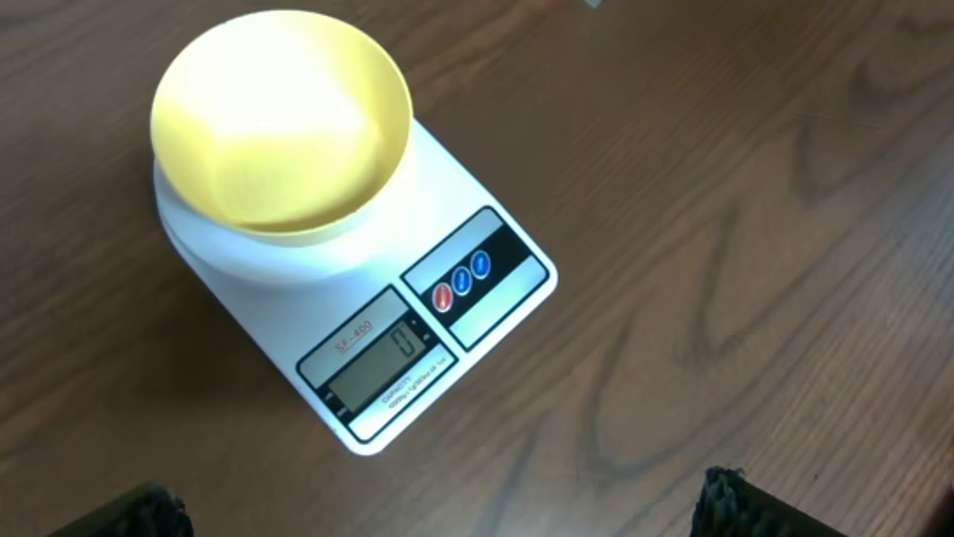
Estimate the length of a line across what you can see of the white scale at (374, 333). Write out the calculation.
Actual size: about 15.1 cm
Opposite edges: (245, 329), (445, 150)
Size in the image = sqrt((445 - 245)^2 + (329 - 150)^2) = 268 px
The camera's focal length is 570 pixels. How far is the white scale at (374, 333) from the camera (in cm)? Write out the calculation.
Depth = focal length * actual size / size in the image = 570 * 15.1 / 268 = 32.1 cm
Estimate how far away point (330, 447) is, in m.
0.302
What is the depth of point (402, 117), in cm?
27.5
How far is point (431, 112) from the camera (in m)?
0.364
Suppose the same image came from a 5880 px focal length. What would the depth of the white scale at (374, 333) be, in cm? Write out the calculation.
Depth = focal length * actual size / size in the image = 5880 * 15.1 / 268 = 331.3 cm
